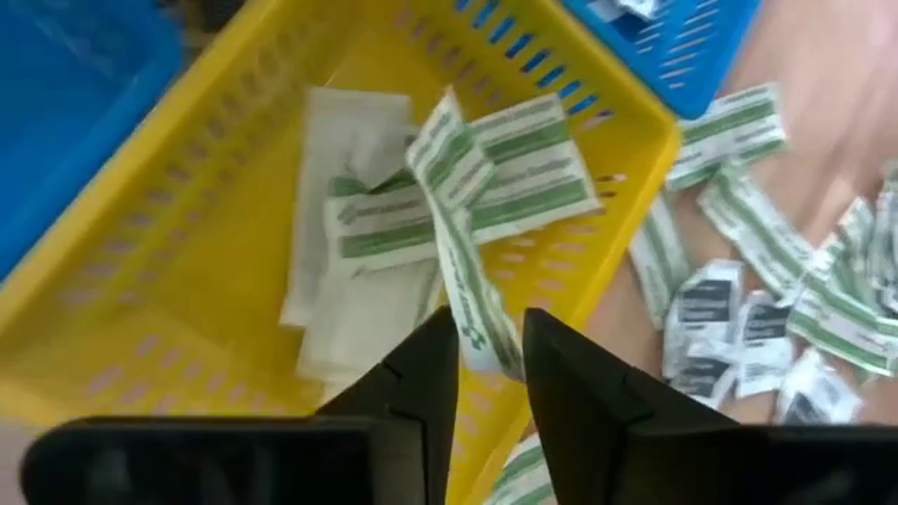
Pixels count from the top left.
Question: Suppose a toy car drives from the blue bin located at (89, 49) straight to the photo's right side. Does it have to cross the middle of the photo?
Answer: Yes

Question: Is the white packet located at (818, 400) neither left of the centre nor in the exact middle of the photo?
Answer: Yes

